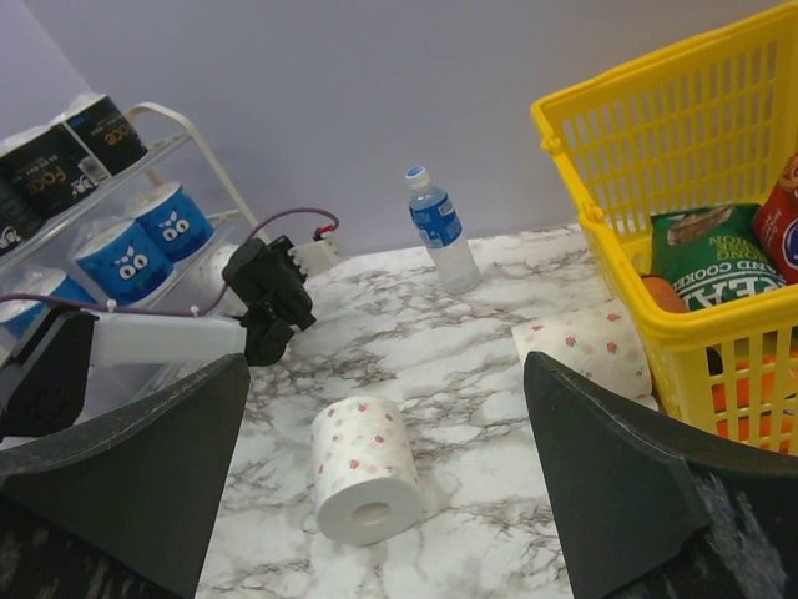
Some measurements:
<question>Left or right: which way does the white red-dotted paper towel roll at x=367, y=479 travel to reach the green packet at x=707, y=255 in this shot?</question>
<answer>right</answer>
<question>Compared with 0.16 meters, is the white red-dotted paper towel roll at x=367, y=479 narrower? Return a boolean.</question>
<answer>true</answer>
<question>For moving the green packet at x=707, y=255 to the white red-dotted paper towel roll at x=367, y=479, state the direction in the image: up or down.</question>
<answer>down</answer>
